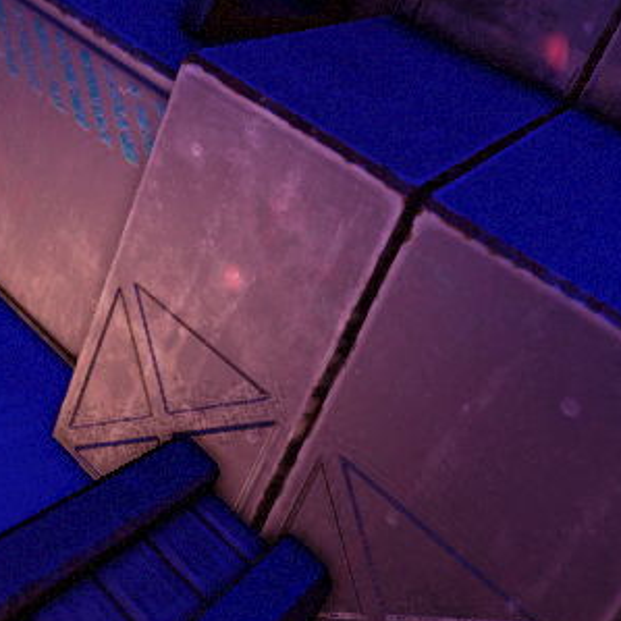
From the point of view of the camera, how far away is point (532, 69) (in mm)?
1192

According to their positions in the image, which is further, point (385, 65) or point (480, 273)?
point (385, 65)

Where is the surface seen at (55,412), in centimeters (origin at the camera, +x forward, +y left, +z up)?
(137, 47, -17)

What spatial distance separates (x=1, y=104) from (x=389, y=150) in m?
0.98

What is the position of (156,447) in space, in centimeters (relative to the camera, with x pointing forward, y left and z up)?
(111, 23, -20)

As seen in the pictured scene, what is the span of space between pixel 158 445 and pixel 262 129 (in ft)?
1.82

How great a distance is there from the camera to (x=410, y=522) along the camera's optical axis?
36.5 inches

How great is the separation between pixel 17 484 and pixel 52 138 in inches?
25.5

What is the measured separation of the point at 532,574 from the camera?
85cm

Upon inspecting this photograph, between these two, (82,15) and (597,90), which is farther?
(82,15)

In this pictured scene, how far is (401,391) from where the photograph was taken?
89 cm

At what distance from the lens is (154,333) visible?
112 centimetres

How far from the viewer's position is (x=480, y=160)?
3.02 ft

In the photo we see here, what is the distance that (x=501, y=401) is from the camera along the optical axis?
2.66ft

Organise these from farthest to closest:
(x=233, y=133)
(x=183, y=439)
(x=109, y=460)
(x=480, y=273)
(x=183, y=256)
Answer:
(x=109, y=460) > (x=183, y=439) > (x=183, y=256) > (x=233, y=133) > (x=480, y=273)

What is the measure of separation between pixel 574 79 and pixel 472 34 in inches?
8.9

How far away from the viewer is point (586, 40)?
3.69ft

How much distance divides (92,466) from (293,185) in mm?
667

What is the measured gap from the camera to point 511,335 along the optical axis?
2.57 feet

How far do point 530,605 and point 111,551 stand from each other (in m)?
0.53

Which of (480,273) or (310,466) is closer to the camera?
(480,273)

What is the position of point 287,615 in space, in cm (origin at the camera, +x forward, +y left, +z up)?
(95, 2, -37)

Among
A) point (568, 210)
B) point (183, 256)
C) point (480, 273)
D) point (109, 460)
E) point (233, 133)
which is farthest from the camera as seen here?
point (109, 460)
